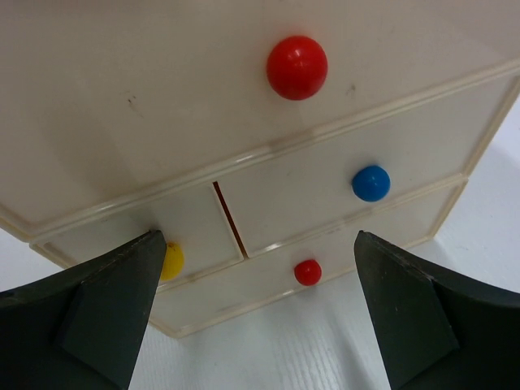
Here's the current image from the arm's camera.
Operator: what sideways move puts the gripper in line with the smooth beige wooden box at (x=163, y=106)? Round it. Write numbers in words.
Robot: Left by three centimetres.
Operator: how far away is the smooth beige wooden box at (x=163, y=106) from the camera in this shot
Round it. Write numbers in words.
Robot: Ten centimetres.
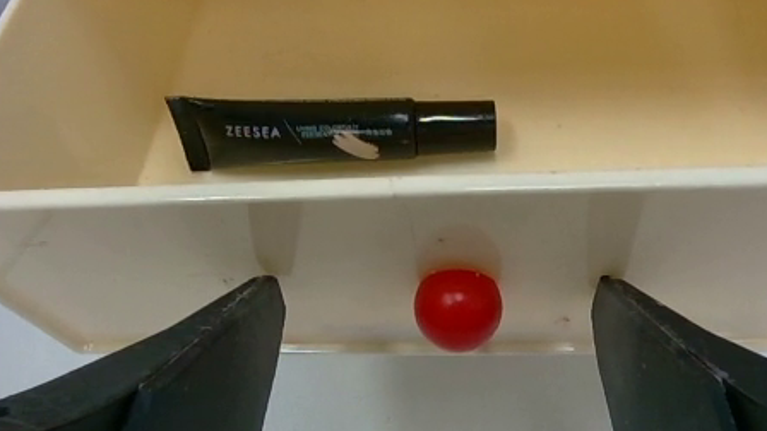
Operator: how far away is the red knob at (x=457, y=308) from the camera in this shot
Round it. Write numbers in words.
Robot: Fourteen centimetres.
